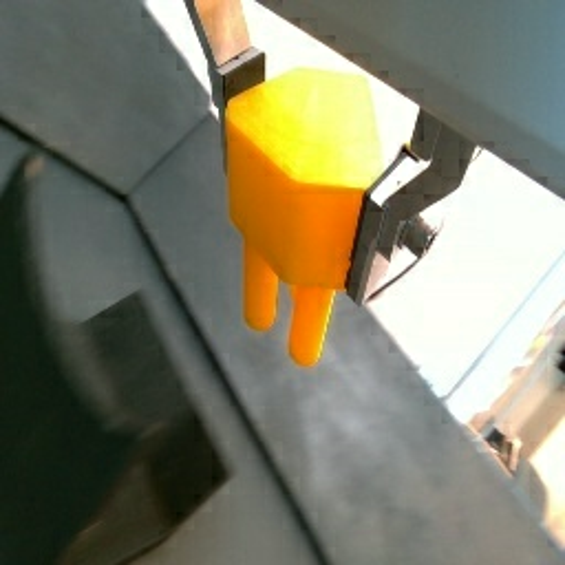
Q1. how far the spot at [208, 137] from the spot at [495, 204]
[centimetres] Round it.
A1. Approximately 44 centimetres

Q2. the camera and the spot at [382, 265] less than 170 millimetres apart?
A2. Yes

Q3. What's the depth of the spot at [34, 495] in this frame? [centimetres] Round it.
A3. Approximately 12 centimetres

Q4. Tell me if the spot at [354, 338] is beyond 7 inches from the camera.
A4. Yes

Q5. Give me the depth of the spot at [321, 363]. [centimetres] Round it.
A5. Approximately 38 centimetres

